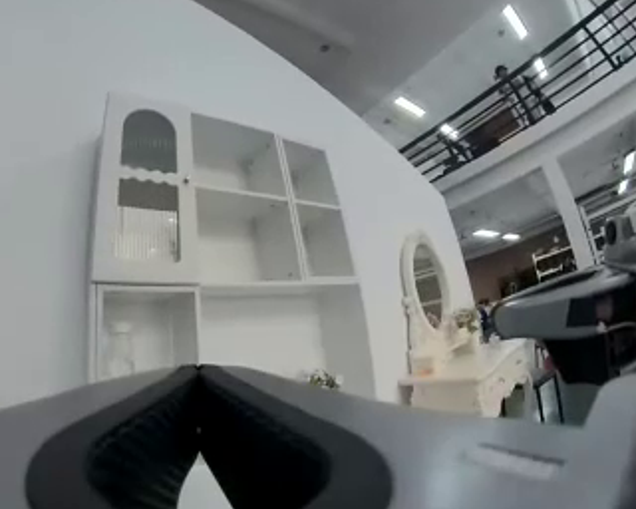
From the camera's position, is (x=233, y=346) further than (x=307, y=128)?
No

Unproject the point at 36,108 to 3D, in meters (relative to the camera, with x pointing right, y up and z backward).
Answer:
(-1.019, 0.563, -0.710)

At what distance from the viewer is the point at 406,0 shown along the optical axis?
436.0cm

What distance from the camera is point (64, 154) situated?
76.8 centimetres

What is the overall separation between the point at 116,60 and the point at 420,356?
2.229m

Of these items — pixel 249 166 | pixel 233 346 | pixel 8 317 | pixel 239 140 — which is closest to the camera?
pixel 8 317

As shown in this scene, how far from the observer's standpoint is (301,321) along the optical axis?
4.357 ft

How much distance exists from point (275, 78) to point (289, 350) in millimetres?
1656

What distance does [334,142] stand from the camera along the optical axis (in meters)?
1.983

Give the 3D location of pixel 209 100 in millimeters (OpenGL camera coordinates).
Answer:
(-505, 789, -1332)

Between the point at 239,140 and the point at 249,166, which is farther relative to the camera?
the point at 249,166

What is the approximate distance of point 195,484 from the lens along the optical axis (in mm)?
653

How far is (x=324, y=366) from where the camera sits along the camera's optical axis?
135.4 centimetres

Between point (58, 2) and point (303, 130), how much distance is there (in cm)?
161.0

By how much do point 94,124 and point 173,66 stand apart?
61.0 cm

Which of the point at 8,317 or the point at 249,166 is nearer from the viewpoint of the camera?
the point at 8,317

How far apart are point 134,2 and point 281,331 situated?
2012 mm

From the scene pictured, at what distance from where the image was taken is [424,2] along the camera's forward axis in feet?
14.388

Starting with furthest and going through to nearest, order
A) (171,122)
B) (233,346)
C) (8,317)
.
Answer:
(233,346) > (171,122) > (8,317)

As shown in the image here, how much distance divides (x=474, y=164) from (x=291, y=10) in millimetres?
3854

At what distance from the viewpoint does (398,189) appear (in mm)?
2381

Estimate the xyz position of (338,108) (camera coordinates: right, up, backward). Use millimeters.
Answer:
(208, 1095, -2213)

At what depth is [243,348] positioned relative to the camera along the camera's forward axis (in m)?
1.097
